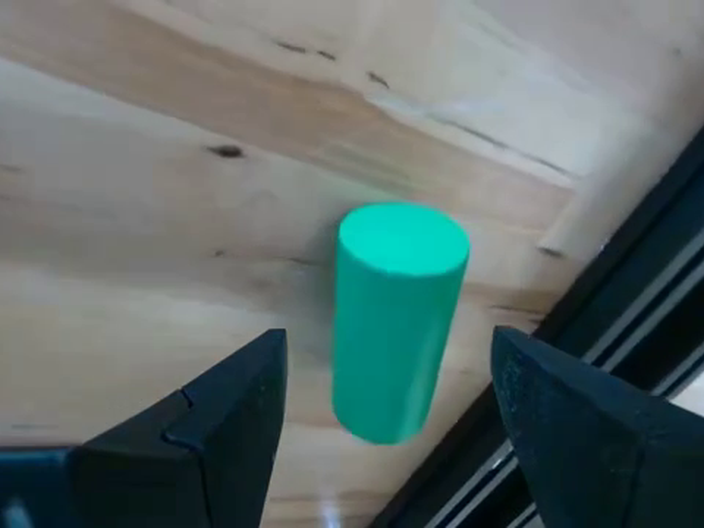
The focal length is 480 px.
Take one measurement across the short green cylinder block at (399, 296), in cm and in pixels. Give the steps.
Actual size ~ 6.6 cm
Edge pixels: (395, 444), (403, 202)
Size in the image = sqrt((403 - 395)**2 + (444 - 202)**2) = 242 px
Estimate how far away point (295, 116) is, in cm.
10.8
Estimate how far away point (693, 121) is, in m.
0.147
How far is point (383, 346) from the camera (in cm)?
11.3
